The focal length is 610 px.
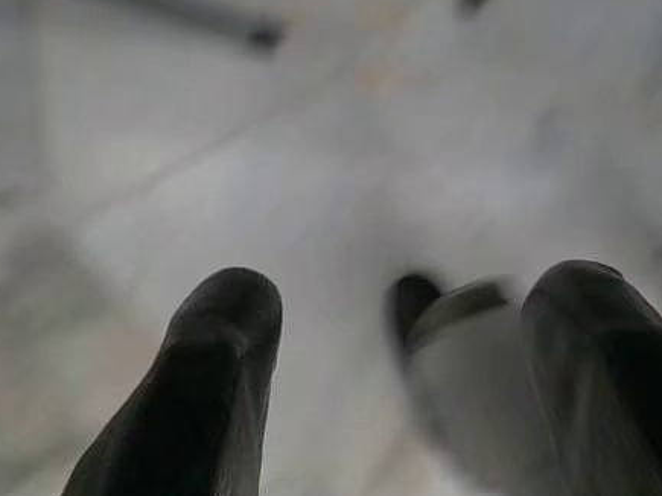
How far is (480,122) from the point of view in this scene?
1.928ft

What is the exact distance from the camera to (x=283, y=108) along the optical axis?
0.591m

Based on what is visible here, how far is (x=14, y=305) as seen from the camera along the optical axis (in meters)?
0.603

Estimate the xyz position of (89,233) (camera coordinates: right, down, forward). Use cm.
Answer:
(-23.4, -1.3, 59.8)

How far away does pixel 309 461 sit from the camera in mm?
596

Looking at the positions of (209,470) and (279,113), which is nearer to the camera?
(209,470)

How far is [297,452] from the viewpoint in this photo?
0.596 meters

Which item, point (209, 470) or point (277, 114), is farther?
point (277, 114)

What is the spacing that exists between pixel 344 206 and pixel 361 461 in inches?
10.00

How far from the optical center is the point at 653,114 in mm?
581

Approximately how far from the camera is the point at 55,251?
1.969ft

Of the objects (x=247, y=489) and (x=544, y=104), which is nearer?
(x=247, y=489)

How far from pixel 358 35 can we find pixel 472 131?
14.2 cm

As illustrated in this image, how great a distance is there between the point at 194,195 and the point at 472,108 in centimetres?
28.1

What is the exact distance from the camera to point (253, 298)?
0.304 feet

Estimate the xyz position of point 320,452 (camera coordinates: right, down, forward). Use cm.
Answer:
(-1.0, 20.4, 59.6)

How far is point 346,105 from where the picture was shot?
0.590 metres

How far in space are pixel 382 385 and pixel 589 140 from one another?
0.314 metres

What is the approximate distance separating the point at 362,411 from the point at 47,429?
1.033ft

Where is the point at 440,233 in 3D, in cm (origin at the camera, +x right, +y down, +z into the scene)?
(10.9, -1.4, 59.4)

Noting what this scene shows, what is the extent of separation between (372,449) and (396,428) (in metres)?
0.032
